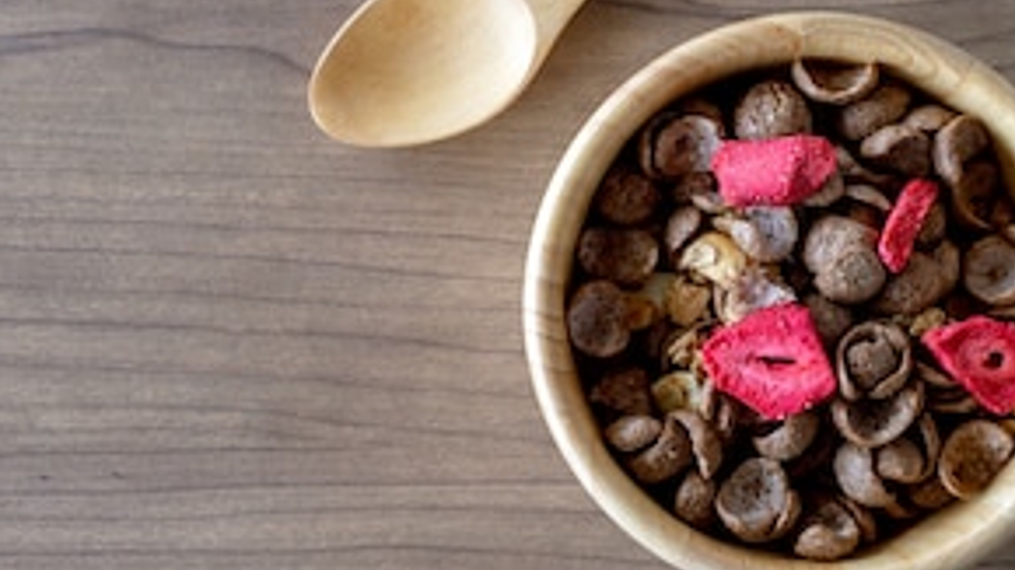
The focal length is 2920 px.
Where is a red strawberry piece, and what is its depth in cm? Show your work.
Pixel: (771, 361)
Endpoints: (701, 347), (834, 375)
Span in pixels = √((834 − 701)² + (375 − 347)²) = 136 px
True span ≈ 2.7 cm
Distance from the camera = focal length × true span ÷ span in pixels = 2920 × 2.7 ÷ 136 = 58.0 cm
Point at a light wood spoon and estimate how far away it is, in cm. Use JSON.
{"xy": [530, 1], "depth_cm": 62.5}
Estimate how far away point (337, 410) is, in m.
0.639
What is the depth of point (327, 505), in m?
0.639
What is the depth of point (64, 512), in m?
0.641
